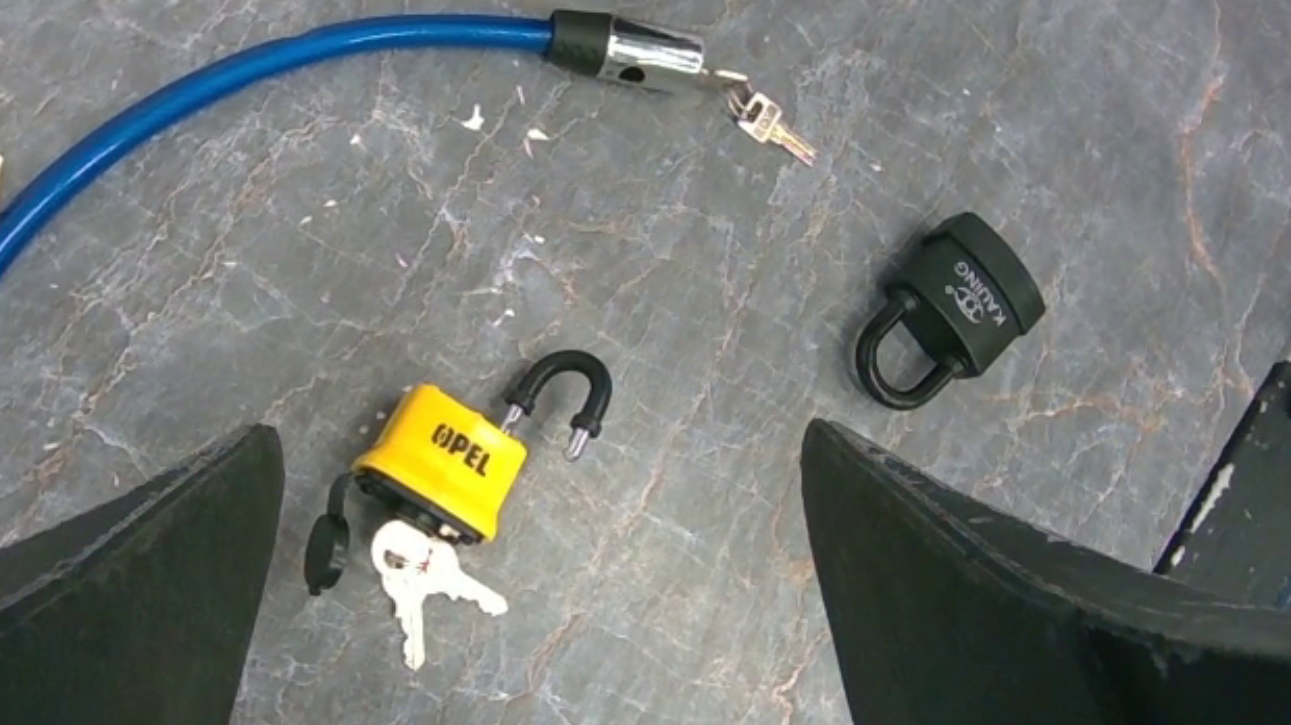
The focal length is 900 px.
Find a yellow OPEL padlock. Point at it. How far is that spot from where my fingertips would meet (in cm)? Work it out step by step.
Where the fingertips would meet: at (537, 442), depth ≈ 14.9 cm
Yellow OPEL padlock: at (440, 467), depth ≈ 28.7 cm
Ahead = object depth - fingertip depth = 28.7 - 14.9 = 13.8 cm
Right of the fingertips ≈ -3.3 cm
Down from the fingertips ≈ 2.5 cm
Straight-line distance = sqrt(ahead^2 + right^2 + down^2) = sqrt(13.8^2 + (-3.3)^2 + 2.5^2) = 14.4 cm
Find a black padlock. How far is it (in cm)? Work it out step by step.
Position in the image: (967, 301)
Edge pixels: (896, 276), (987, 368)
Apparent size = sqrt((987 - 896)^2 + (368 - 276)^2) = 129 px
Real size ≈ 5.3 cm
Depth = focal length * real size / apparent size = 900 * 5.3 / 129 = 37.0 cm
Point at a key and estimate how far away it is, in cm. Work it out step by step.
Position in the image: (752, 107)
Edge pixels: (729, 96), (816, 154)
Apparent size = sqrt((816 - 729)^2 + (154 - 96)^2) = 105 px
Real size ≈ 4.6 cm
Depth = focal length * real size / apparent size = 900 * 4.6 / 105 = 39.4 cm
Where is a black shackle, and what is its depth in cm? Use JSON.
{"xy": [569, 359], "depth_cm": 32.1}
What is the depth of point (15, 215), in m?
0.28
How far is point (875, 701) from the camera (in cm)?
11.5
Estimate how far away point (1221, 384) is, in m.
0.45
